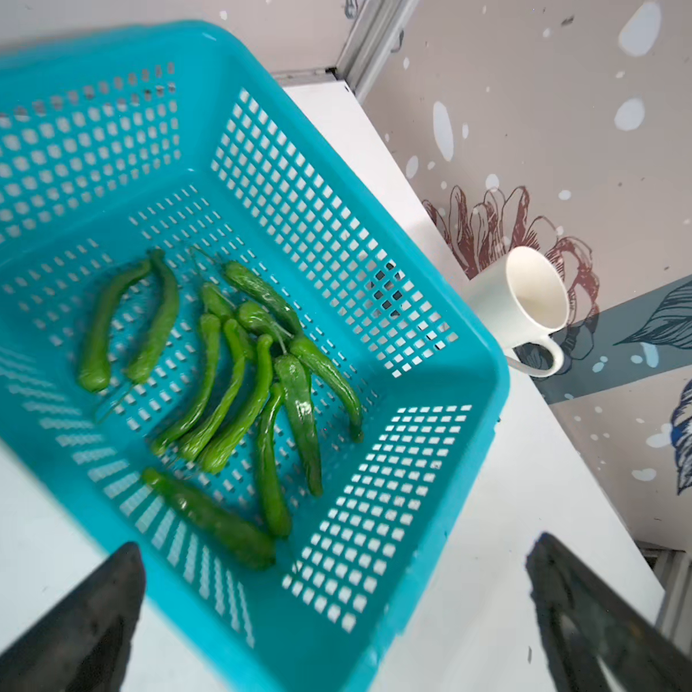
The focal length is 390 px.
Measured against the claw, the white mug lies right.
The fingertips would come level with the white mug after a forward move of 25.5 centimetres.
